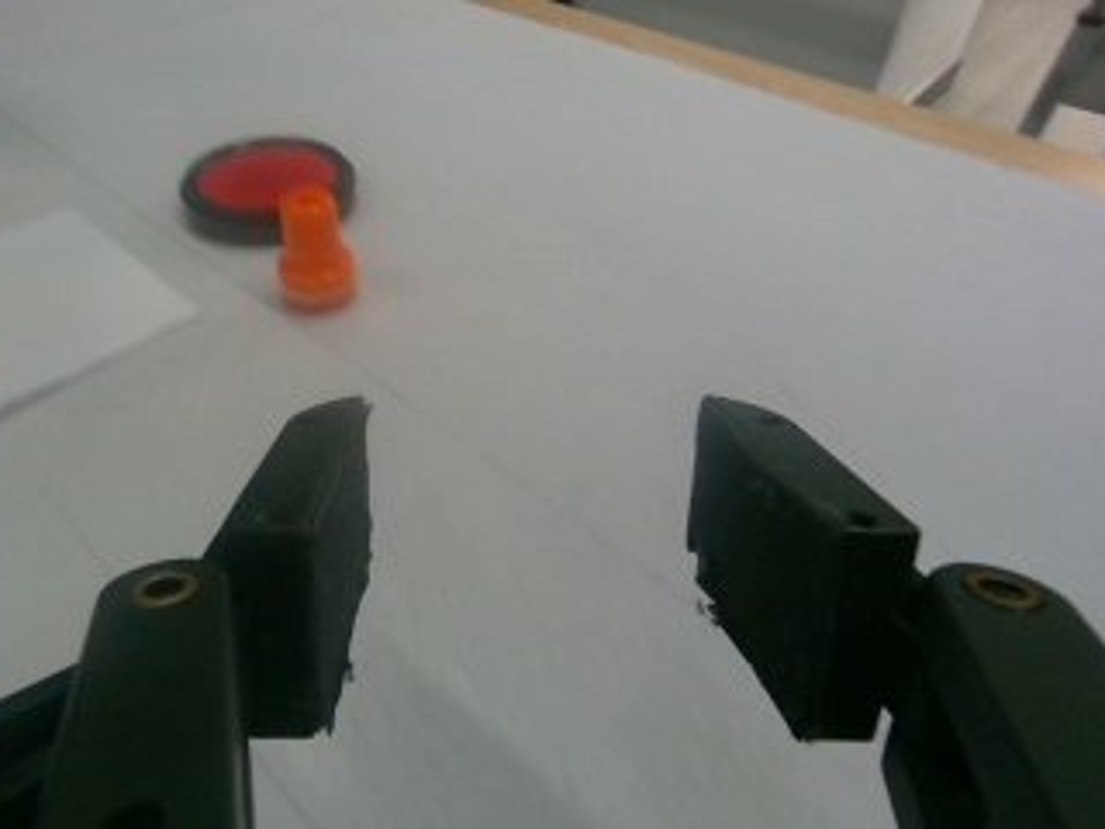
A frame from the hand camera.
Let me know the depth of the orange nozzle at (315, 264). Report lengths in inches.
I'd estimate 9.8 inches.
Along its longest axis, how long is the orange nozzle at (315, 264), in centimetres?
around 3.9 centimetres
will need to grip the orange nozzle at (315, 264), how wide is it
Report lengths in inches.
Roughly 0.8 inches.
